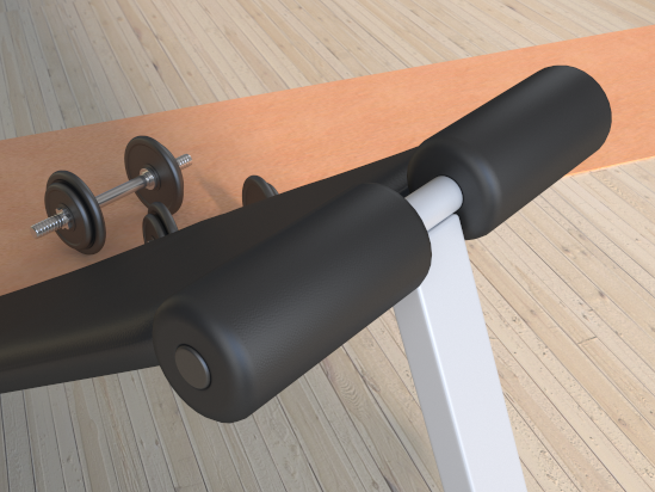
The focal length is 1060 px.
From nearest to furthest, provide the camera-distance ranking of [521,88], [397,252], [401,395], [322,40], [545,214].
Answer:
[397,252]
[521,88]
[401,395]
[545,214]
[322,40]

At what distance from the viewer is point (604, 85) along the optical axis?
8.79 feet

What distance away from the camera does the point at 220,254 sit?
2.71 feet

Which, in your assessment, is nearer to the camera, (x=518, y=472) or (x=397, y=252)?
(x=397, y=252)

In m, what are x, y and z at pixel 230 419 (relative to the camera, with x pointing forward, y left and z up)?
(0.61, 0.05, -0.10)

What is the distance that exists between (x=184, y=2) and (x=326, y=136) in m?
1.17

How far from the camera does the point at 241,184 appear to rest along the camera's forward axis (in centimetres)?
231

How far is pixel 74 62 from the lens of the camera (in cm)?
301

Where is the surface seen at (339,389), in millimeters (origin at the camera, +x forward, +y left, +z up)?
(1699, -19, -228)

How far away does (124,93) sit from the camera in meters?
2.79

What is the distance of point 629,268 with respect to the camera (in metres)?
1.96

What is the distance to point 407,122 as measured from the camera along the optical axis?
8.35ft

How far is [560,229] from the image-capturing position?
209 cm

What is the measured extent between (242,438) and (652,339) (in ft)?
2.29

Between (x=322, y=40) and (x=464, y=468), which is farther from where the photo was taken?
(x=322, y=40)

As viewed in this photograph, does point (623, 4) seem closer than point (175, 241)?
No

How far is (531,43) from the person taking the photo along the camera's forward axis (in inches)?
117

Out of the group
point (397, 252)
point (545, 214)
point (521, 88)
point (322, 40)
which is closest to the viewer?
point (397, 252)

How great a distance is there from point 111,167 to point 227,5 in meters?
1.16

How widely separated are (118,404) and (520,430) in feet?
2.06

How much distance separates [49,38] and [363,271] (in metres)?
2.77

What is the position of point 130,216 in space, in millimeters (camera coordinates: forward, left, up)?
(2209, 411, 62)

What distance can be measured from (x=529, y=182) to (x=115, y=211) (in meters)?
1.58
